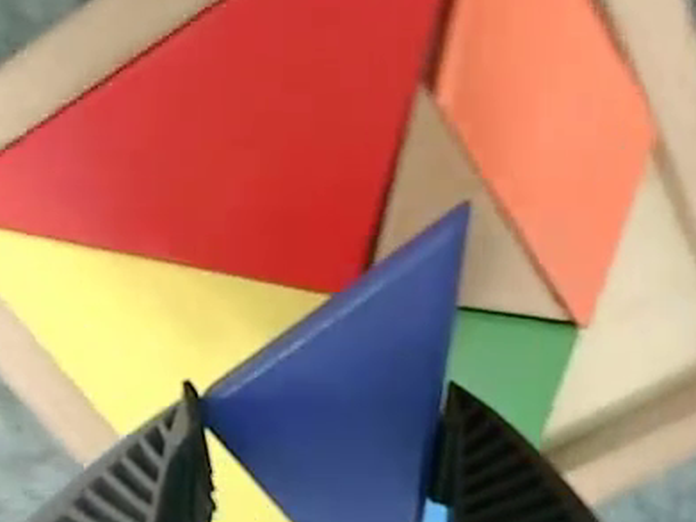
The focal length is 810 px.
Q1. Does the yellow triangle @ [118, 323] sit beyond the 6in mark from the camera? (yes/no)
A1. no

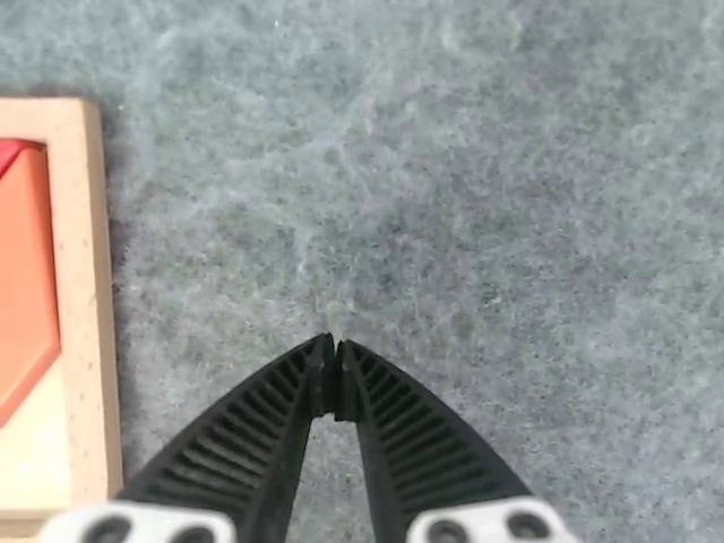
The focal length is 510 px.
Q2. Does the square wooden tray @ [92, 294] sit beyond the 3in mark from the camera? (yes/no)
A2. yes

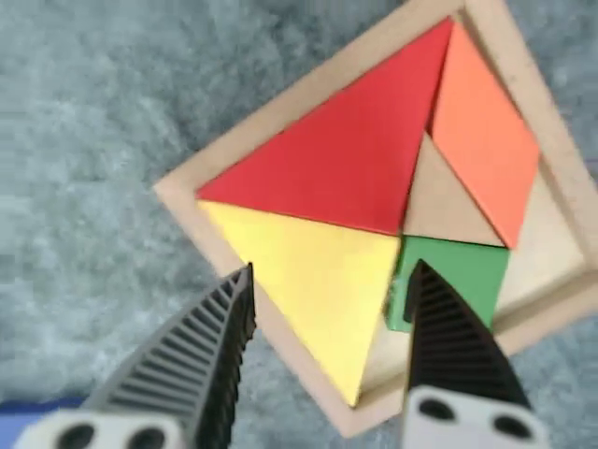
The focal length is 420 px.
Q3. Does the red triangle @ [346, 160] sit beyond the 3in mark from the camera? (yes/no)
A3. yes

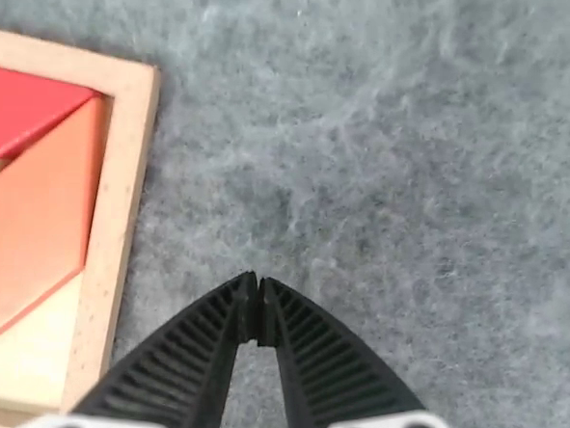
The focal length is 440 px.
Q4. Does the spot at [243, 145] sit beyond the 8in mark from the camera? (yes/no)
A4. no

